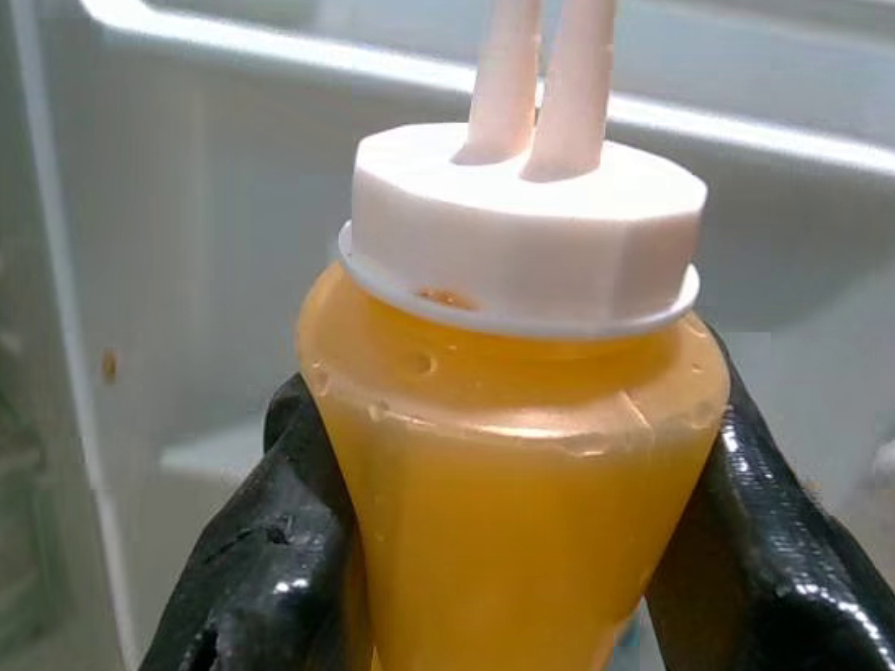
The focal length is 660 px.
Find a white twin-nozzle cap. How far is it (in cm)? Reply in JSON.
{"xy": [501, 223], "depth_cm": 5.5}
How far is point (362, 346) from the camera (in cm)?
6.2
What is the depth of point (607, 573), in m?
0.065
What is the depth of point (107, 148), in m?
0.243
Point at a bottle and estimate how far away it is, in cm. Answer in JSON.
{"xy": [516, 375], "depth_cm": 5.8}
